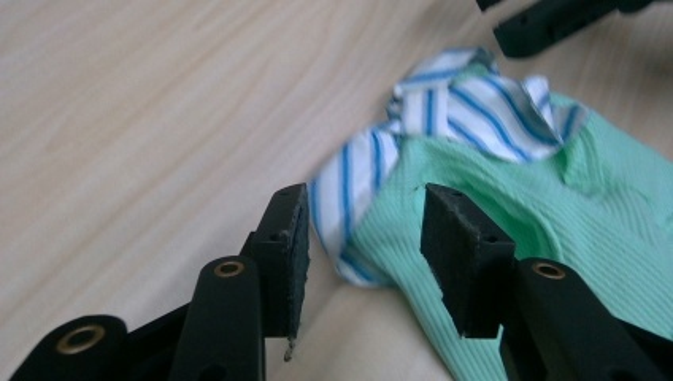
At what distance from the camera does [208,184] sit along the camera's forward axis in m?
0.16

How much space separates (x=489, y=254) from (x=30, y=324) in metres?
0.17

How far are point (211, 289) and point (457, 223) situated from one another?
5.5cm

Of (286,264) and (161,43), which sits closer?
(286,264)

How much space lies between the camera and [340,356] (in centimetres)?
13.9

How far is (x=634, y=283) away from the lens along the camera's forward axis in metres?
0.13

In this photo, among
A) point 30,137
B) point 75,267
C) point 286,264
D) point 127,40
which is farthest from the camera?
point 127,40

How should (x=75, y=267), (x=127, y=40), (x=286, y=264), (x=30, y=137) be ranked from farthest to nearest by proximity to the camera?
(x=127, y=40) > (x=30, y=137) > (x=75, y=267) > (x=286, y=264)

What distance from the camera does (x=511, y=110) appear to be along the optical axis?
6.14 inches

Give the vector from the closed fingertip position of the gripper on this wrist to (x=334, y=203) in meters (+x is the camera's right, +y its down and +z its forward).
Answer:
(-0.011, -0.002, 0.026)

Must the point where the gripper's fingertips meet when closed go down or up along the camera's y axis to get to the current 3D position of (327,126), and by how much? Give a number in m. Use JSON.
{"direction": "up", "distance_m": 0.041}

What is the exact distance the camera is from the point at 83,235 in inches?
5.88

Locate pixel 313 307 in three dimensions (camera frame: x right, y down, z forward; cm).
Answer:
(-1.0, 4.9, 14.5)

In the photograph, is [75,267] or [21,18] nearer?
[75,267]

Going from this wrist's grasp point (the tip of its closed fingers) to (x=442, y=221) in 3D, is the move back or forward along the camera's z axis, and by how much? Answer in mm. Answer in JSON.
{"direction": "back", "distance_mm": 26}

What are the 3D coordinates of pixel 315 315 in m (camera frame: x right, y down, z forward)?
(-0.009, 0.052, 0.144)

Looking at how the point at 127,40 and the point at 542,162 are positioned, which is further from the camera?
the point at 127,40

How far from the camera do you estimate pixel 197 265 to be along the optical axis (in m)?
0.15

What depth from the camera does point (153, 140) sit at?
169mm

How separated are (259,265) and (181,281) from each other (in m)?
0.09

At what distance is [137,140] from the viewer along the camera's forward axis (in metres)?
0.17

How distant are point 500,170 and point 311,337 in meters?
0.10

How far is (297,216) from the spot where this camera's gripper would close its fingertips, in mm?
32

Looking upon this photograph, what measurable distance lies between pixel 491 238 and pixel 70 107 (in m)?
0.20

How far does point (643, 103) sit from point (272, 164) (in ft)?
0.72

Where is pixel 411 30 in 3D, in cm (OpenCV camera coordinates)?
(4.6, -9.8, 21.1)

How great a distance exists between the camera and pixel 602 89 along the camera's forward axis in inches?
8.10
